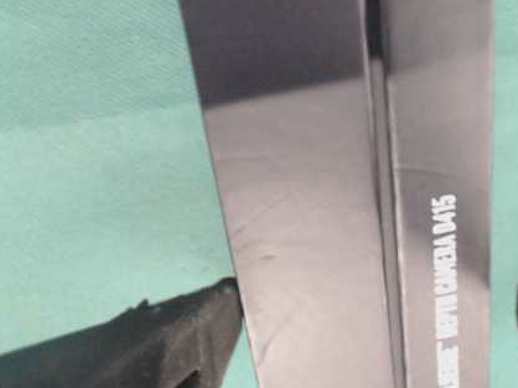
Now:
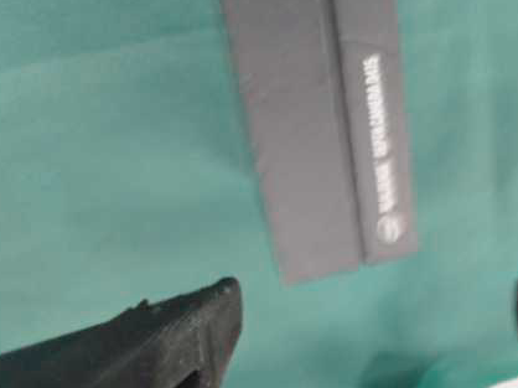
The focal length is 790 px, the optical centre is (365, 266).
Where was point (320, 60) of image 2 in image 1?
[354, 197]
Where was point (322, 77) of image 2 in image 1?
[356, 223]
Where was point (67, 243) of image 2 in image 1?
hidden
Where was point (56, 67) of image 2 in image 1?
out of view
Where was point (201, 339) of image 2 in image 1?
on the gripper
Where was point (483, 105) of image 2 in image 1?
out of view
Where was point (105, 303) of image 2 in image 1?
out of view
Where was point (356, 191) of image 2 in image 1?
[399, 385]
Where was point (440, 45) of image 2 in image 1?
out of view
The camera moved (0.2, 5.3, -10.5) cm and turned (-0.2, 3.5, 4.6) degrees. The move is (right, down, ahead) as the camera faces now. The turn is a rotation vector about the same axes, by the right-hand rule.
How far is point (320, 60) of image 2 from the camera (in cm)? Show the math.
Match in image 1: (354, 197)
Lens distortion: small
Corrected for the turn = (354, 197) rotated by (0.2, -3.5, -4.6) degrees = (300, 197)
Shift in y = 197 - 60 = 137 px
Pixels from centre = 197 - 266 = -69 px
Depth = (focal length × move down - pixels from centre × move ahead) / shift = (790 × 5.3 - (-69) × (-10.5)) / 137 = (4187 - 724.5) / 137 = 3462.5 / 137 = 25.3 cm
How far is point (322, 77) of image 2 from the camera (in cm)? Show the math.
Match in image 1: (356, 223)
Lens distortion: small
Corrected for the turn = (356, 223) rotated by (0.2, -3.5, -4.6) degrees = (304, 223)
Shift in y = 223 - 77 = 146 px
Pixels from centre = 223 - 266 = -43 px
Depth = (focal length × move down - pixels from centre × move ahead) / shift = (790 × 5.3 - (-43) × (-10.5)) / 146 = (4187 - 451.5) / 146 = 3735.5 / 146 = 25.6 cm
